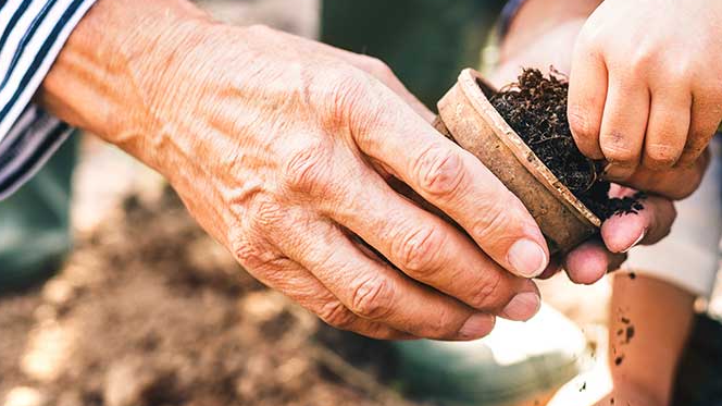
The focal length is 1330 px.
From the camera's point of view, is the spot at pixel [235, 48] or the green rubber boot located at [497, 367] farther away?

The green rubber boot located at [497, 367] is the farther one.

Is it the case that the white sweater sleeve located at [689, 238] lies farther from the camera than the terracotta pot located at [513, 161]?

Yep

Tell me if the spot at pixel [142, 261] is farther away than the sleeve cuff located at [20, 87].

Yep

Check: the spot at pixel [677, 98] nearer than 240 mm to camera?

Nope

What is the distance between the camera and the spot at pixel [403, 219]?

519 mm or so.

